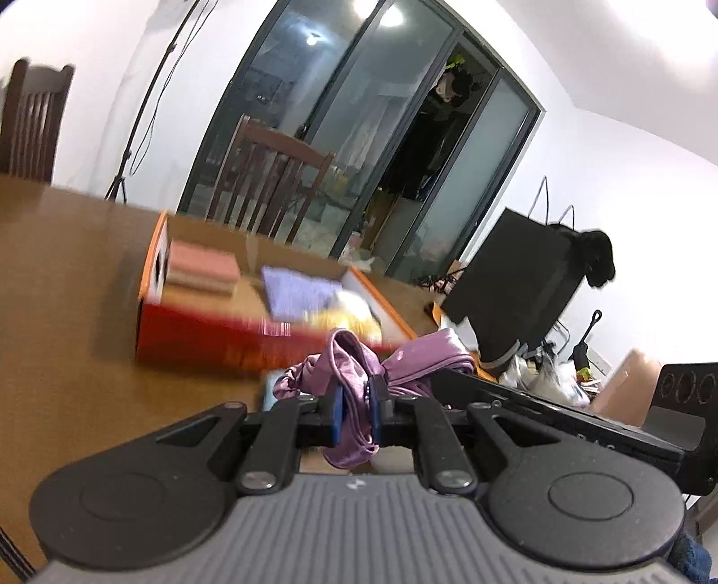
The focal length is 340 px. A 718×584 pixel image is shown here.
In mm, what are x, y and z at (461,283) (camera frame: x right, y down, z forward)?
(268, -45, 839)

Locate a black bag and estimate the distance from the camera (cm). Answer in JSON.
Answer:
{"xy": [515, 279], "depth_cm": 69.3}

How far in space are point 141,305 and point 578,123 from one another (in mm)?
3658

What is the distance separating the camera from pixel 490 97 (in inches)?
87.14

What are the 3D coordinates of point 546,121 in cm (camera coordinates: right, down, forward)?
(178.3, -169.1, 247.9)

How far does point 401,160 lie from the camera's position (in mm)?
2949

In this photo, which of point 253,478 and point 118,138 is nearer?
point 253,478

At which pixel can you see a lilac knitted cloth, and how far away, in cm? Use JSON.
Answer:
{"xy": [298, 291], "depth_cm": 49.2}

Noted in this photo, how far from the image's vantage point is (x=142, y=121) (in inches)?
52.04

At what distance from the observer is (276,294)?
18.52 inches

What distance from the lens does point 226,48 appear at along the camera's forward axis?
1.320 metres

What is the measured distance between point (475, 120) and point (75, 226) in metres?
2.703

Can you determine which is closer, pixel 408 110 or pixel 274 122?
pixel 274 122

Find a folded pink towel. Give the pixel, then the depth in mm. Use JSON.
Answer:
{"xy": [203, 267], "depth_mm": 407}

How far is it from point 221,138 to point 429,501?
6.936ft

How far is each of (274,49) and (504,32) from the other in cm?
180.0

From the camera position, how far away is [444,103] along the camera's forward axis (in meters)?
2.848

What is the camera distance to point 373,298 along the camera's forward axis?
51.8cm

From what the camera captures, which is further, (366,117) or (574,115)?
(574,115)

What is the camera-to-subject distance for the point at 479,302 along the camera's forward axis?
0.766 m
